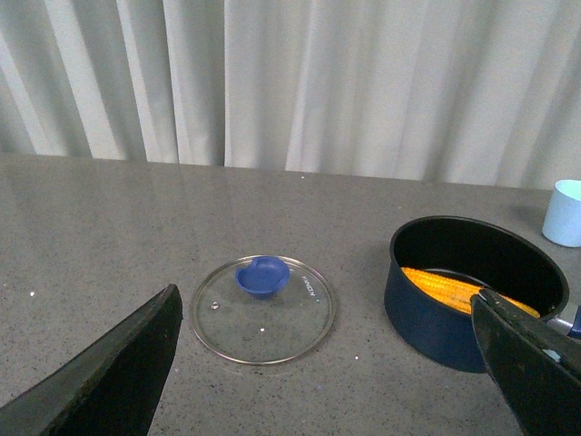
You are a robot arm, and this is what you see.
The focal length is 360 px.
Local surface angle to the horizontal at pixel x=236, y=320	0°
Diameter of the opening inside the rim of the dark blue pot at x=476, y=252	15.4cm
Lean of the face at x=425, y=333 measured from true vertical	5°
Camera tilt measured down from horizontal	31°
